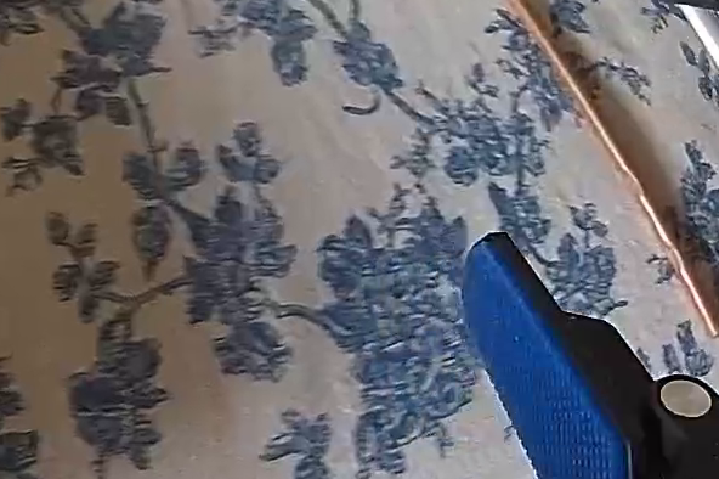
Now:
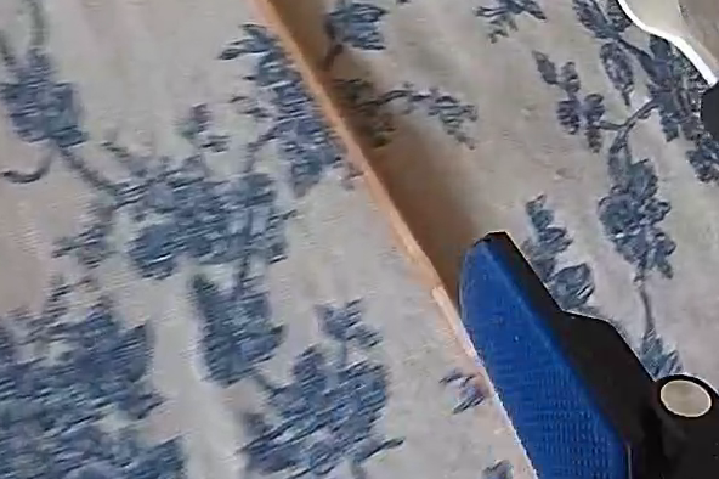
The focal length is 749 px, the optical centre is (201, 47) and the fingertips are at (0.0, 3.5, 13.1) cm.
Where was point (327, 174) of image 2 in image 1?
[564, 116]
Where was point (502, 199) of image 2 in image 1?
[672, 141]
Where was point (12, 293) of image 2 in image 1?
[365, 196]
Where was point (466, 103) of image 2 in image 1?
[643, 74]
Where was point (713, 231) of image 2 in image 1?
out of view
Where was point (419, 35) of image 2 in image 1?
[609, 25]
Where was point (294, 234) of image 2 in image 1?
[548, 156]
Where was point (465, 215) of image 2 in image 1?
[652, 151]
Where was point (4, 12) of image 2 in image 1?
out of view
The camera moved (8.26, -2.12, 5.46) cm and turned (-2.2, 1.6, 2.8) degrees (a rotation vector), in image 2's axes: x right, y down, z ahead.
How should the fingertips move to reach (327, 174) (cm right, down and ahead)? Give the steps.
In image 1: (564, 116)
Lens distortion: too large to triangulate
Depth ≈ 17.1 cm
Right of the camera = (x − centre x) × depth ÷ focal length = (327 − 201) × 17.1 ÷ 749 = 2.9 cm
Down from the camera = (y − centre y) × depth ÷ focal length = (174 − 47) × 17.1 ÷ 749 = 2.9 cm
Offset = (right, down, depth) − fingertips = (2.9, 2.9, 17.1) − (0.0, 3.5, 13.1) = (2.9, -0.6, 4.0) cm
Between the fingers? no
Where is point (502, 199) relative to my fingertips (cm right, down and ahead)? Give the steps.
In image 1: (672, 141)
Lens distortion: too large to triangulate
Depth ≈ 16.9 cm
Right of the camera ≈ 7.3 cm
Down from the camera ≈ 3.7 cm
Offset = (right, down, depth) − fingertips = (7.3, 3.7, 16.9) − (0.0, 3.5, 13.1) = (7.3, 0.2, 3.8) cm
Between the fingers? no
